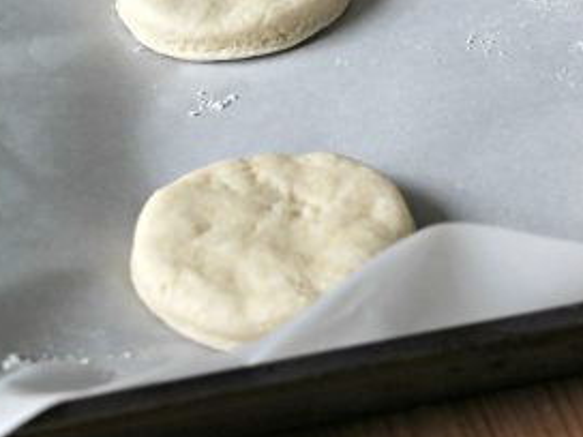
**Question:** Give an estimate of the overall length of the raw dough round at [258, 240].
[A] 1in
[B] 5in
[C] 2in
[D] 3in
**Answer:** D

**Question:** If I'm looking through this camera, how far away is the raw dough round at [258, 240]?
[A] 25in
[B] 71in
[C] 35in
[D] 50in
**Answer:** A

